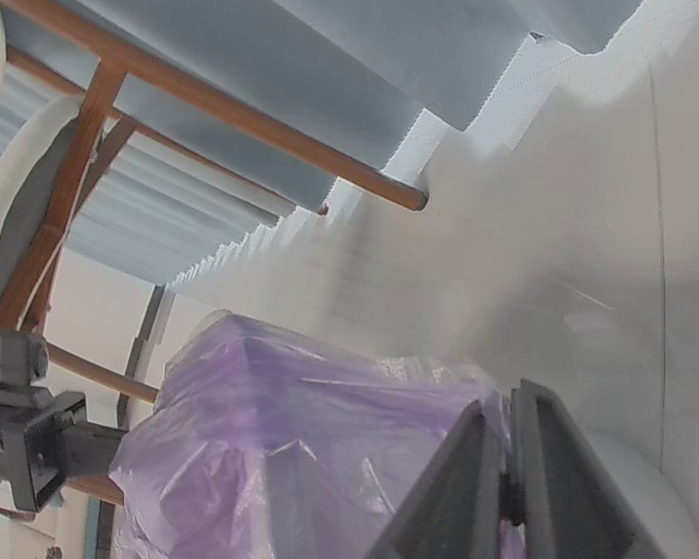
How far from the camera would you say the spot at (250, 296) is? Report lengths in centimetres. 113.1 centimetres
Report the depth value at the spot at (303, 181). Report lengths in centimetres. 77.8 centimetres
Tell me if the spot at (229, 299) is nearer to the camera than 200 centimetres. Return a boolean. True
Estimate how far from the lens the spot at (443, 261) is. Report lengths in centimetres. 46.7 centimetres
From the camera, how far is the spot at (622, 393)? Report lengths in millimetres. 244 millimetres
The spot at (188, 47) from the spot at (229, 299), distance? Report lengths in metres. 0.899 metres
